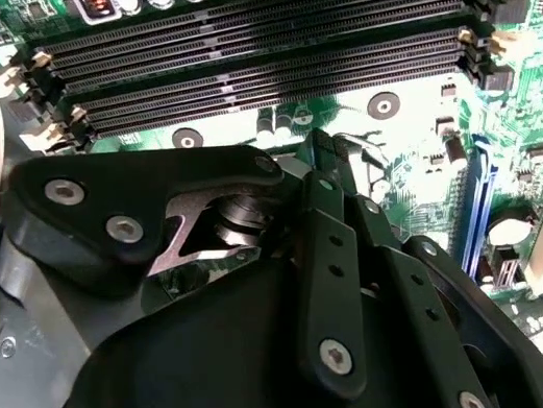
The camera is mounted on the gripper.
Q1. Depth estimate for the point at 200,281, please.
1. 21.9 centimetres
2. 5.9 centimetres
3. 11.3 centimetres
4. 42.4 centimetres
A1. 1

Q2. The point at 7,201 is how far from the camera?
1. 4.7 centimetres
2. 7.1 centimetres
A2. 2

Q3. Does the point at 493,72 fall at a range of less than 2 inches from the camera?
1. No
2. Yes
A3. 1

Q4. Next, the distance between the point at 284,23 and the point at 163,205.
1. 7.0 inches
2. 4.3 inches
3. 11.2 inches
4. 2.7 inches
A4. 4

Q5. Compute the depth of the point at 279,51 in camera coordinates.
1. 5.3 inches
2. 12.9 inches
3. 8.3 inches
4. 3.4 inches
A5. 1

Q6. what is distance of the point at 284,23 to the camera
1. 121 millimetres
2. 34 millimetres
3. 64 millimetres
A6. 1

